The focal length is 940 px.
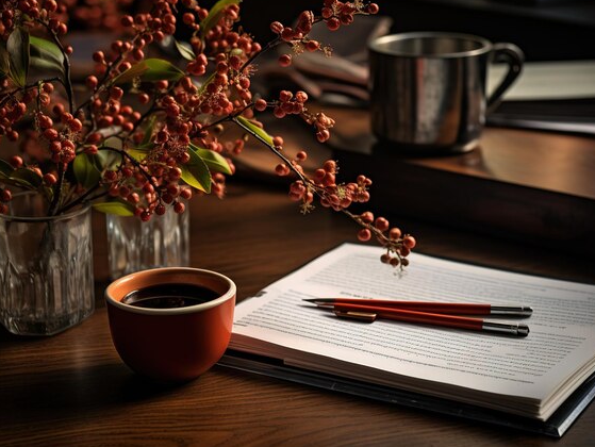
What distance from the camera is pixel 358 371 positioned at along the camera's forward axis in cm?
84

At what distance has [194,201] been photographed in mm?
1334

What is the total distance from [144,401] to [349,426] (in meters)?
0.18

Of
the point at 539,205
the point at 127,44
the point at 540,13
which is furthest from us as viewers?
the point at 540,13

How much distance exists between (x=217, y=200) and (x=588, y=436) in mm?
704

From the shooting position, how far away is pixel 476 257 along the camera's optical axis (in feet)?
3.77

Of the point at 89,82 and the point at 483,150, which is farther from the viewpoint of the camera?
the point at 483,150

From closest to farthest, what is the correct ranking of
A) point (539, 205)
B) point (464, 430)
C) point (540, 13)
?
1. point (464, 430)
2. point (539, 205)
3. point (540, 13)

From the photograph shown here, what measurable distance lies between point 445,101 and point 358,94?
37 centimetres

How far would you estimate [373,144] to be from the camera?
1.38 metres

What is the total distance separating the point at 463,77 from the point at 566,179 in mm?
201

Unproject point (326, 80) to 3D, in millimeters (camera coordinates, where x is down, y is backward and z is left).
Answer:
(-256, -1688, -51)

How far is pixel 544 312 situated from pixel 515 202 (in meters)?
0.27

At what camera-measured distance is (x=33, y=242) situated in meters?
0.92

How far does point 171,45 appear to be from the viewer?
5.46 ft

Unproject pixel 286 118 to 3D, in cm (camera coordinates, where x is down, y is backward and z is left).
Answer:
(-18, -163, 2)

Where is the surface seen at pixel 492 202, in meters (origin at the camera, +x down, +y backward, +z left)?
(-0.03, -1.22, -0.25)

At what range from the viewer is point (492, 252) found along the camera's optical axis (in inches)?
45.9

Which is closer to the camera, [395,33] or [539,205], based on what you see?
[539,205]

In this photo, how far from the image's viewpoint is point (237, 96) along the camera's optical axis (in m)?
0.91

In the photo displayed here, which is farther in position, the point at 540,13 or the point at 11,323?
the point at 540,13

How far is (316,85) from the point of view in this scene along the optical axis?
1673 millimetres

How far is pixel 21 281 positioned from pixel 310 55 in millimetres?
894
